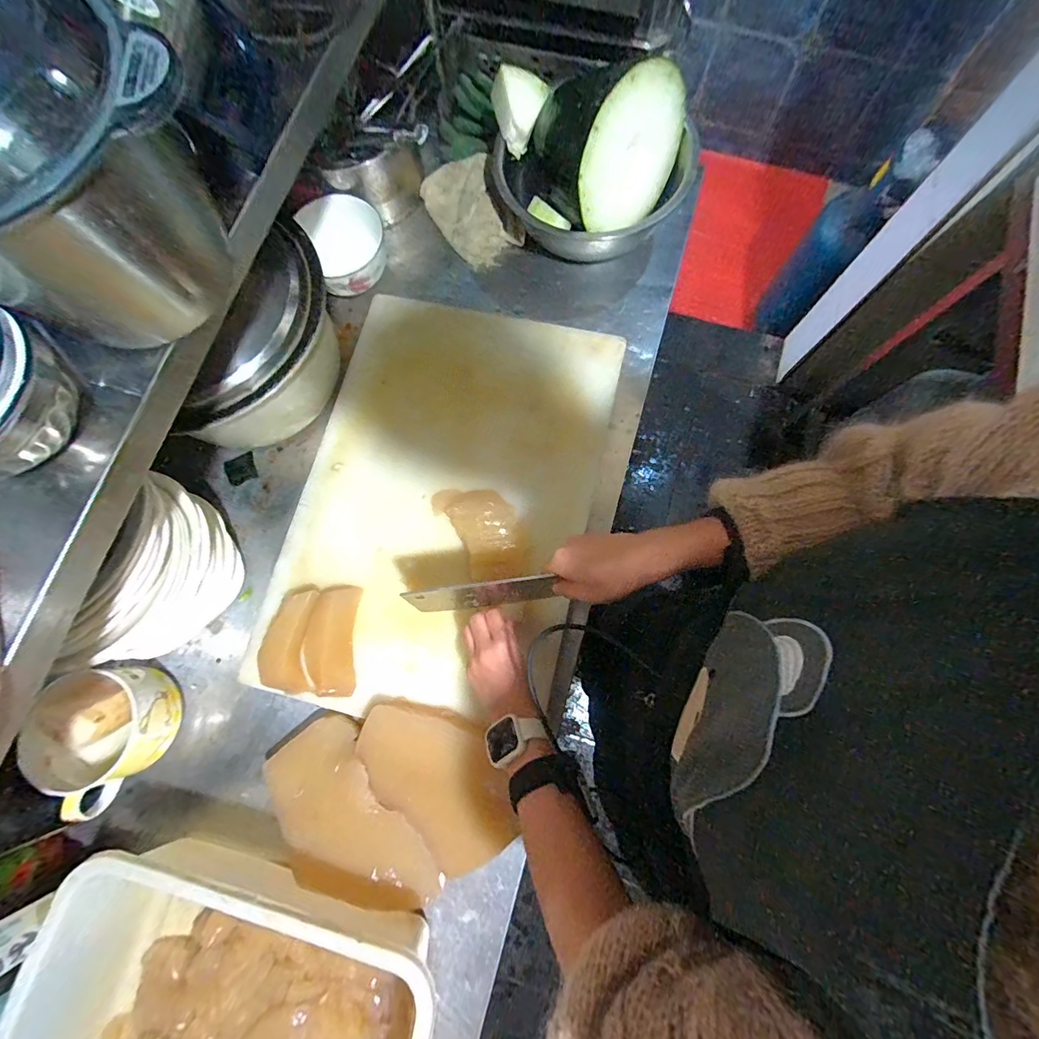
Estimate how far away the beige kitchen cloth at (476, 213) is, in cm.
73.2
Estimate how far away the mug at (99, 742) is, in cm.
54.5
